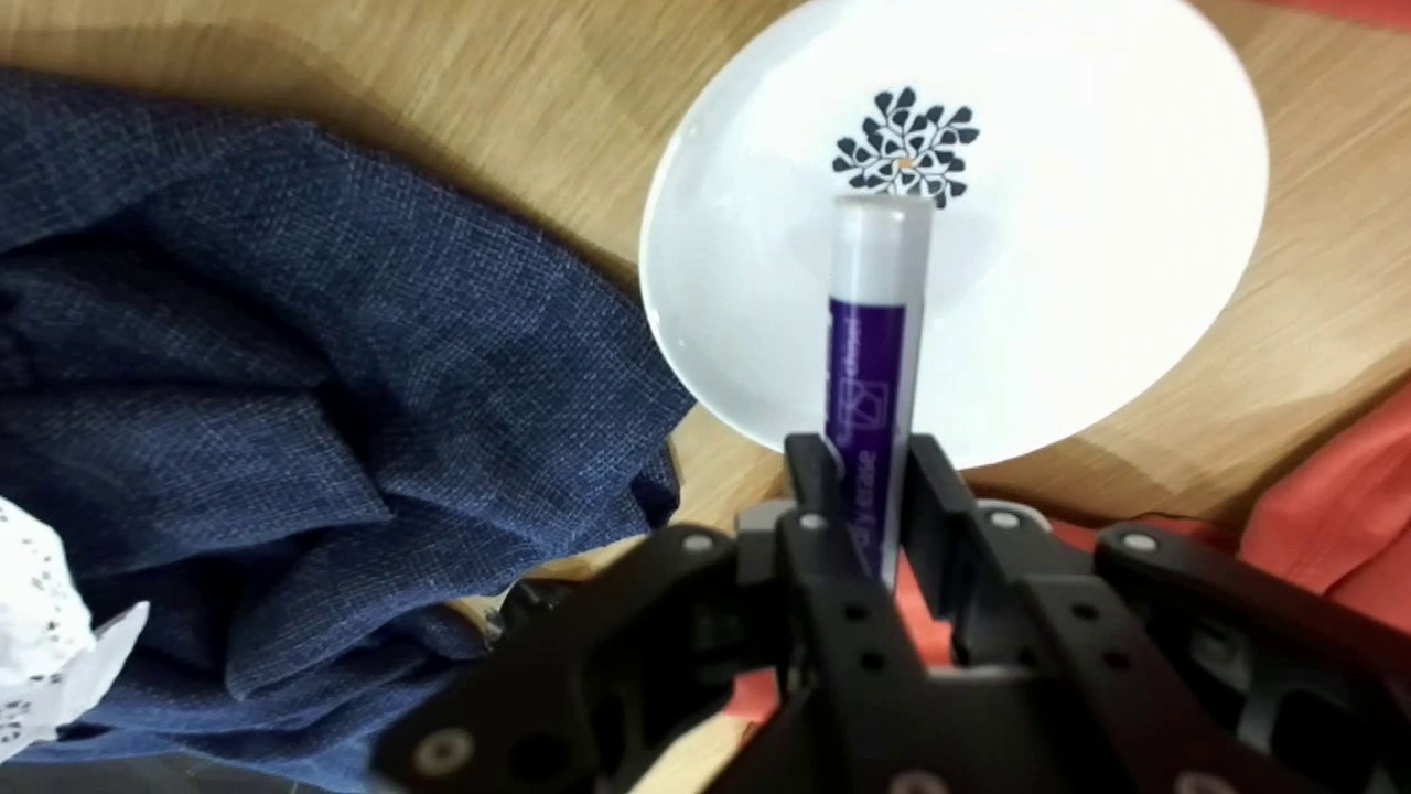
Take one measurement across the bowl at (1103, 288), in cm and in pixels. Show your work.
True size ≈ 15.0 cm
Opposite edges: (641, 234), (1258, 234)
Apparent size = 1258 − 641 = 617 px
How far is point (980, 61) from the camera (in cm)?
21.7
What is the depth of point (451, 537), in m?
0.333
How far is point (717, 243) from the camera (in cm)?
22.6
